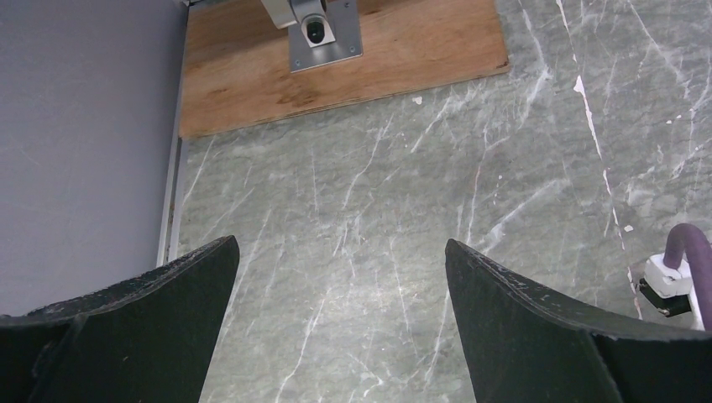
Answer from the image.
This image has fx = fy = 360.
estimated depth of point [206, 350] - 119 mm.
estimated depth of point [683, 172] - 351 mm.
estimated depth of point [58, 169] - 394 mm.
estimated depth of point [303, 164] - 458 mm.
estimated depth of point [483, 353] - 105 mm.
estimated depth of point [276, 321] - 409 mm.
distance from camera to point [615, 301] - 335 mm.
